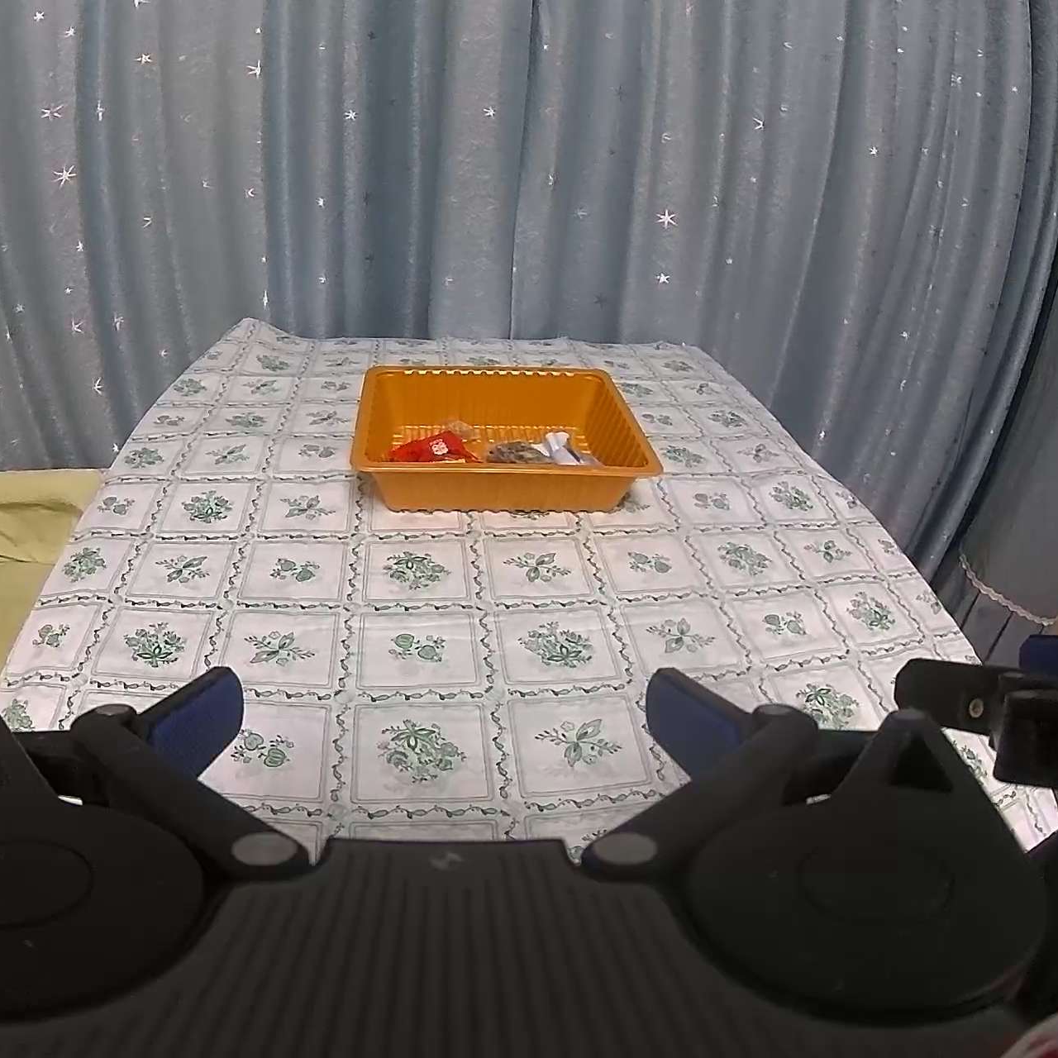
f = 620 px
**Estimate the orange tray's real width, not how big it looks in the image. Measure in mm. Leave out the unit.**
275

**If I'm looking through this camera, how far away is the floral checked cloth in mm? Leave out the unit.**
502

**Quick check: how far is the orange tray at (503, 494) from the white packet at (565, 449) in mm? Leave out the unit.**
110

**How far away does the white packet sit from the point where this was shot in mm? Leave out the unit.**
620

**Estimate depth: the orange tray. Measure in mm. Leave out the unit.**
552

